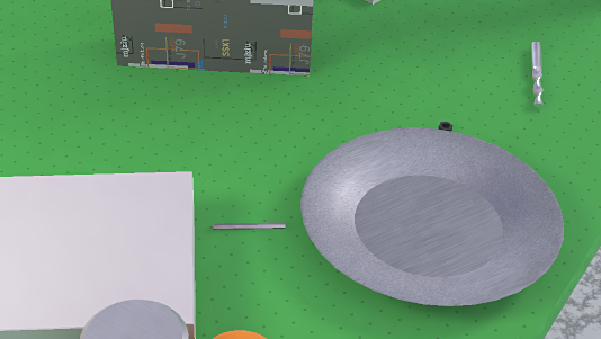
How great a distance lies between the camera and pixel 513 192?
0.954m

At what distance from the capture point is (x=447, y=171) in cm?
98.1

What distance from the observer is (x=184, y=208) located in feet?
2.823

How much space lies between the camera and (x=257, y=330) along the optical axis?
0.829 metres

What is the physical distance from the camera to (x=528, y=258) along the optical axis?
88.4cm

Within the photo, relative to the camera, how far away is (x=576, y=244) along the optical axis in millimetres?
921

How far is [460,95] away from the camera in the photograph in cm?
108.8

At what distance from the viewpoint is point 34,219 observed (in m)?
0.844
